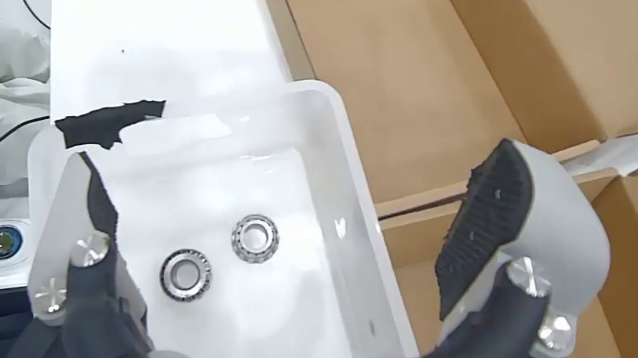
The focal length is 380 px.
line length the tray @ (326, 176) to the bearings @ (185, 275) - 0.130 m
viewer distance to the bearings - 0.282 m
breadth of the bearings - 0.037 m
